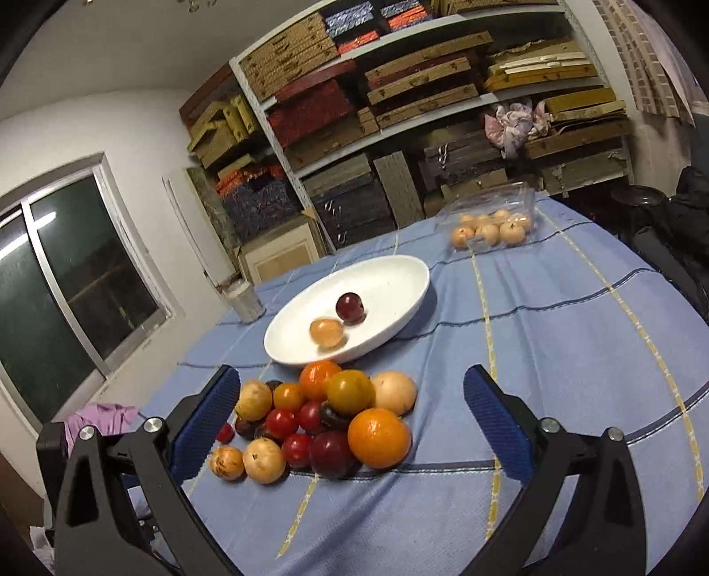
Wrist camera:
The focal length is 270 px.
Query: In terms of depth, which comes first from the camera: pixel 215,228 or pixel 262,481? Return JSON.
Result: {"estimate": "pixel 262,481"}
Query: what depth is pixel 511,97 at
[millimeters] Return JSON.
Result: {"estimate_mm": 882}
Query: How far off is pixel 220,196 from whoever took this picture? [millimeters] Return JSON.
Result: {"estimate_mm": 1693}
